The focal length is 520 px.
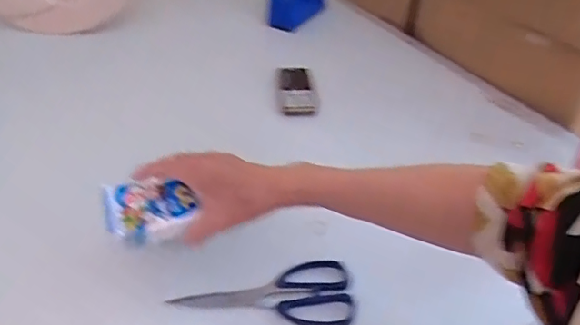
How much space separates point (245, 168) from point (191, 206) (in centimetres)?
7.5

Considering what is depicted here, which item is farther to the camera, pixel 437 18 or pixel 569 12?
pixel 437 18

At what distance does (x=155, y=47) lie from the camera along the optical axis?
3.741 feet

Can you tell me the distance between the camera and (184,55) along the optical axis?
1155 mm

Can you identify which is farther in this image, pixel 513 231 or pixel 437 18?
pixel 437 18

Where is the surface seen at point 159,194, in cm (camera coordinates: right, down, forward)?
(-13.2, 3.3, 52.8)

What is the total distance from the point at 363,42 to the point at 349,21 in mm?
60

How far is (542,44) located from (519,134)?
231mm

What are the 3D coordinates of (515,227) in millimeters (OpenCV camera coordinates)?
(162, 47, 373)

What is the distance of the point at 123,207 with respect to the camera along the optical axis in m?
0.51

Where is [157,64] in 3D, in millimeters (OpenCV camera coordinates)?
(-291, -215, 1143)

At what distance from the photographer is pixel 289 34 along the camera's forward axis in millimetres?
1151

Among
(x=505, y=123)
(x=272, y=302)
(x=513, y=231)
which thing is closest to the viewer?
(x=513, y=231)

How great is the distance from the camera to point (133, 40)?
1117mm

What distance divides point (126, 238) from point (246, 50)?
763mm

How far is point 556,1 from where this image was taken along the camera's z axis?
2.831ft

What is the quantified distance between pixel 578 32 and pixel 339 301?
0.81 meters

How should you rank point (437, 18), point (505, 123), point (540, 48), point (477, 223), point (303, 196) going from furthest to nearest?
1. point (437, 18)
2. point (540, 48)
3. point (505, 123)
4. point (303, 196)
5. point (477, 223)

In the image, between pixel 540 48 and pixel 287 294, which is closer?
pixel 287 294

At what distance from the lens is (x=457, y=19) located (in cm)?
101.2

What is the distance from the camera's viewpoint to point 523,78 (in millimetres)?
1084

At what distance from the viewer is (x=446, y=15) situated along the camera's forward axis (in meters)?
1.03

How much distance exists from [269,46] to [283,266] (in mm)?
640
